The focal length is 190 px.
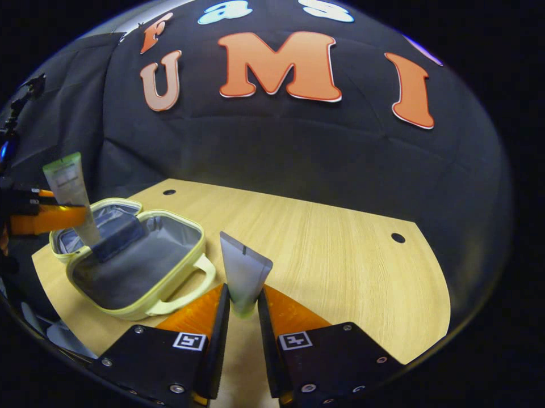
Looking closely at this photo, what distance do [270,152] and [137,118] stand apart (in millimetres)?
660

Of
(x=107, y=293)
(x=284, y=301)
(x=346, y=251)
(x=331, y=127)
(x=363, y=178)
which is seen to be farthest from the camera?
(x=363, y=178)

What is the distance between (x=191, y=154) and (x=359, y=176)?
629 mm

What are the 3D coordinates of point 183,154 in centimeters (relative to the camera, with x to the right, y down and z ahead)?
(-36.2, -23.7, 66.9)

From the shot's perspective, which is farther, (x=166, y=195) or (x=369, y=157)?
(x=166, y=195)

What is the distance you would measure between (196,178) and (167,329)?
29.34 inches

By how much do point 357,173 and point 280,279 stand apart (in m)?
0.430

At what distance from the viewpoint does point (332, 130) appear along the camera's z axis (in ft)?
1.587

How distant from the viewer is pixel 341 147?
0.508 meters

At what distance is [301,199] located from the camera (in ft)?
2.156

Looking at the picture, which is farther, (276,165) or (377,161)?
(276,165)

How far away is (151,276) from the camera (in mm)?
273

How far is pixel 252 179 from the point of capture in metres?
0.665

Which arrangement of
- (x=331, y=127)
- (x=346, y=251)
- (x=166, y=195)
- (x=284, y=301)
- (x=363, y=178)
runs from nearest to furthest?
(x=284, y=301)
(x=346, y=251)
(x=331, y=127)
(x=363, y=178)
(x=166, y=195)

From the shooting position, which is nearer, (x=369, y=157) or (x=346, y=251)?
(x=346, y=251)

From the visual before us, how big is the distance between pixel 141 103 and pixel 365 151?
3.008ft

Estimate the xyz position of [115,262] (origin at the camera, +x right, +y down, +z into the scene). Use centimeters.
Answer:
(-32.9, 14.4, 26.3)

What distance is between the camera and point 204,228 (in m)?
0.465

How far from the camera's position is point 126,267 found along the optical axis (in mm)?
268

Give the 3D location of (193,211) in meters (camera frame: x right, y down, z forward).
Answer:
(-0.247, 0.025, 0.540)

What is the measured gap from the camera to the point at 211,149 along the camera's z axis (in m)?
0.624

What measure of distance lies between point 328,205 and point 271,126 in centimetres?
36.0

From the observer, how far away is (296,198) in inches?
26.00
